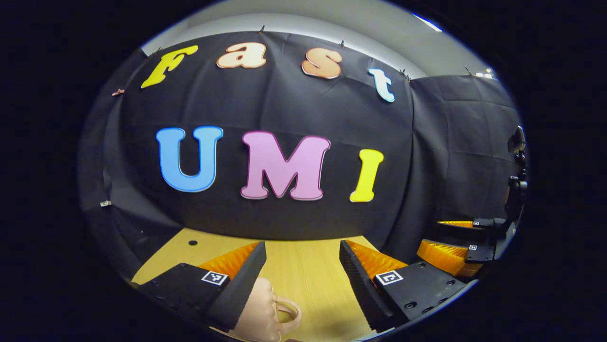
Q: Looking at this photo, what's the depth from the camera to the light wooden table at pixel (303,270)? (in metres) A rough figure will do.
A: It's roughly 0.57 metres from the lens.
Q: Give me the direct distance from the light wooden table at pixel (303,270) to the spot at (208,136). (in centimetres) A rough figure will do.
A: They're about 77 centimetres apart.
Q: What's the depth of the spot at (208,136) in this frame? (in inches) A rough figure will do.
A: 19 inches or so.
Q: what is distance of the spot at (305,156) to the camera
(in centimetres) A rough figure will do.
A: The spot at (305,156) sits about 59 centimetres away.
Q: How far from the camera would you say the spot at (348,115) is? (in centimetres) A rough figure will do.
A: 60 centimetres, roughly.
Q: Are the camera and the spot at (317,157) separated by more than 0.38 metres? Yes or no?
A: yes
